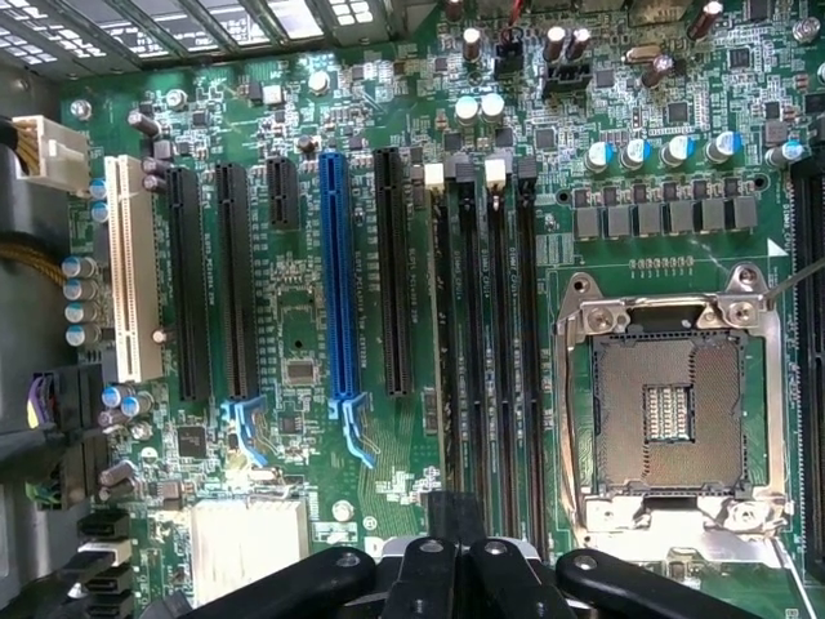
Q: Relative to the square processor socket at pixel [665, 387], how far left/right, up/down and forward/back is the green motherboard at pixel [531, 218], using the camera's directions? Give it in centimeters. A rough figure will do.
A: 5 cm left, 6 cm up, 0 cm back.
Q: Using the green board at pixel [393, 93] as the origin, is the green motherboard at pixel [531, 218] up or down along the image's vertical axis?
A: Down.
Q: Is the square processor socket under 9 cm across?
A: Yes.
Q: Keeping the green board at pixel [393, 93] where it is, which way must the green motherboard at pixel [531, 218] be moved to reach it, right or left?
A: Left.
